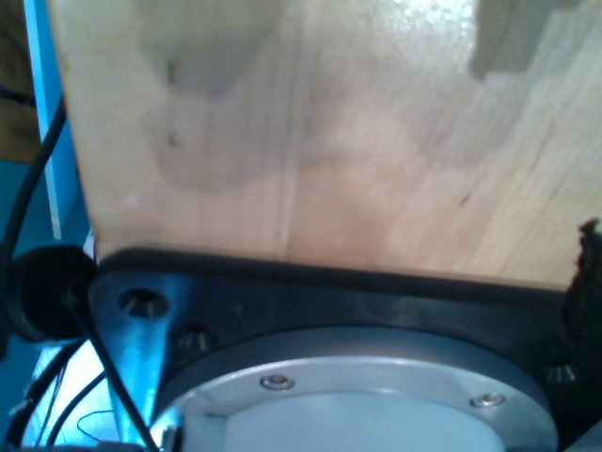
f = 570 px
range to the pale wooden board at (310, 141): 0.109 meters
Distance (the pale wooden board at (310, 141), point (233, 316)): 0.054 meters
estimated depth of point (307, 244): 0.130 meters
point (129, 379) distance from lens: 0.166 meters
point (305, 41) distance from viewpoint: 0.095 meters
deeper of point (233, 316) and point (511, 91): point (233, 316)
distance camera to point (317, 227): 0.126 meters
